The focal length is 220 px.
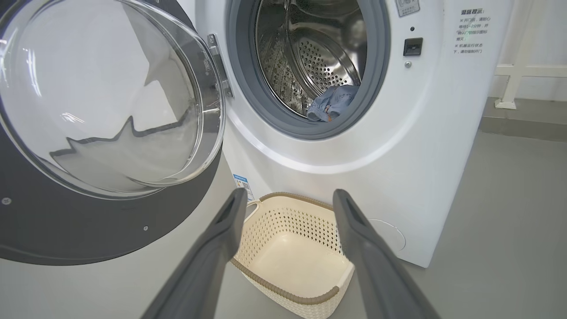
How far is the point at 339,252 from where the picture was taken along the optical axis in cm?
51.1

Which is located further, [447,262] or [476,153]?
[476,153]

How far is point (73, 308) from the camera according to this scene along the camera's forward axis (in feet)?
1.727

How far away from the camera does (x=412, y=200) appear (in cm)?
37.9

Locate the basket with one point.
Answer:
(283,289)

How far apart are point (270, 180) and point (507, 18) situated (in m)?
0.514

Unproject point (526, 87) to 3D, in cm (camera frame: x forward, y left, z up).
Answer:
(76.8, -90.7, 27.1)

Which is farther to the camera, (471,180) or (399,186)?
(471,180)

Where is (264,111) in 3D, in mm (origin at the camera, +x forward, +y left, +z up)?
(501, 44, 109)

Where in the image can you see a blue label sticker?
[243, 184]

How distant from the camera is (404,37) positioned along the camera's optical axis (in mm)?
278

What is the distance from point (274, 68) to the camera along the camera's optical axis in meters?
0.653

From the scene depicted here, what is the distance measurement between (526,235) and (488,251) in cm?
11.4

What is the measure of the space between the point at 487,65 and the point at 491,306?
1.428ft

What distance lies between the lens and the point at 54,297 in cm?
56.1

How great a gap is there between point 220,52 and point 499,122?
0.990 m

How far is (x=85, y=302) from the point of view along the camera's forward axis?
1.764ft

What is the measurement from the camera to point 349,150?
0.421 meters

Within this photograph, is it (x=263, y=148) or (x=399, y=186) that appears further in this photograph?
(x=263, y=148)
